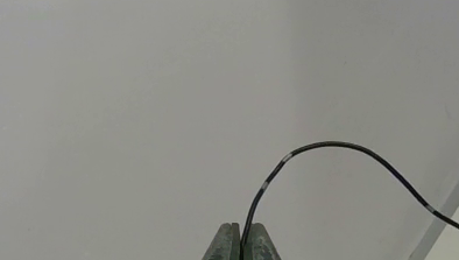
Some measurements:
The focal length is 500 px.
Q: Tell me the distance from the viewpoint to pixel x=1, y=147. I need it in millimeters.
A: About 401 mm
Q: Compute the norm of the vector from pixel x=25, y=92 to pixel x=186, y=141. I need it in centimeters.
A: About 15 cm
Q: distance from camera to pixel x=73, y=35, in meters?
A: About 0.43 m
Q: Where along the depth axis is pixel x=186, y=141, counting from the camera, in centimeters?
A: About 49 cm
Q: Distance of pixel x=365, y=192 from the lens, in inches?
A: About 25 in
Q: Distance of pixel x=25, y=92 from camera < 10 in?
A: No
